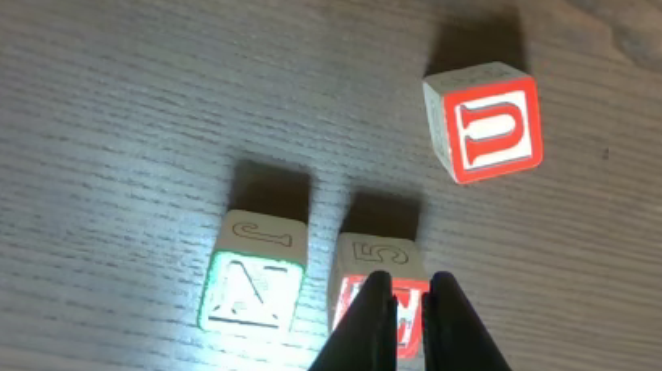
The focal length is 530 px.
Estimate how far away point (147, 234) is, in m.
0.184
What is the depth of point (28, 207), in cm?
17.5
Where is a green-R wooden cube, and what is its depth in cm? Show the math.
Pixel: (257, 266)
Endpoints: (242, 332), (268, 216)
Size in the image = √((268 − 242)² + (332 − 216)²) = 119 px
Real size ≈ 3.8 cm
Depth = focal length × real size / size in the image = 530 × 3.8 / 119 = 16.9 cm
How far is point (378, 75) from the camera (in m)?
0.184
